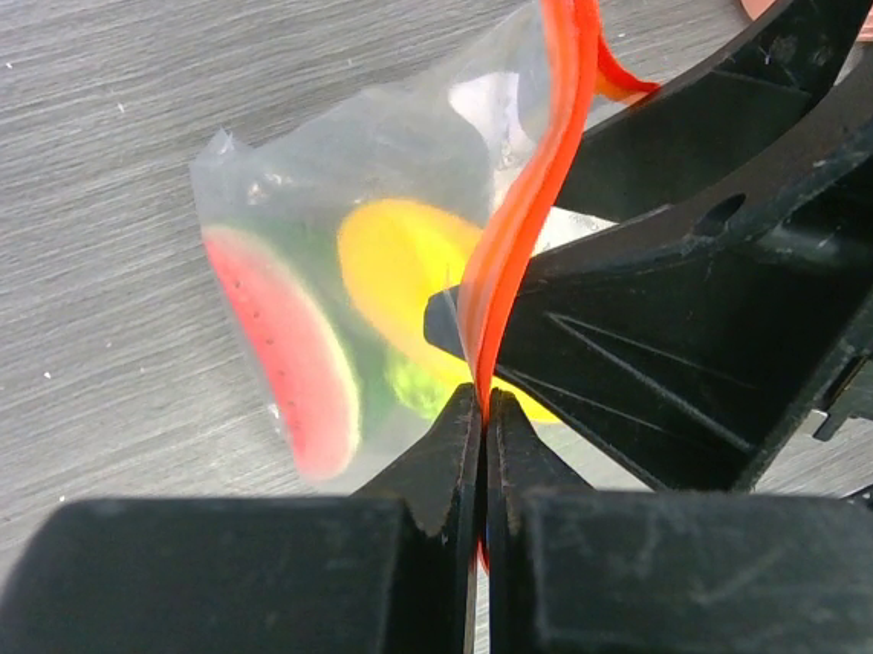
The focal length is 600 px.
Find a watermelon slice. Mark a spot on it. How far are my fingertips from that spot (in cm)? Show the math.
Where the fingertips would meet: at (480, 398), depth ≈ 14.9 cm
Watermelon slice: at (300, 353), depth ≈ 36.4 cm
Forward = object depth − fingertip depth = 36.4 − 14.9 = 21.5 cm
Right of the fingertips ≈ -11.3 cm
Down from the fingertips ≈ -0.2 cm
Total distance = √(forward² + right² + down²) = √(21.5² + (-11.3)² + (-0.2)²) = 24.3 cm
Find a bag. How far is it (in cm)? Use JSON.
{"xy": [419, 188], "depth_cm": 36.6}
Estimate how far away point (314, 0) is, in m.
0.34
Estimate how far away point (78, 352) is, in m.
0.34
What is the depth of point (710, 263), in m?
0.10
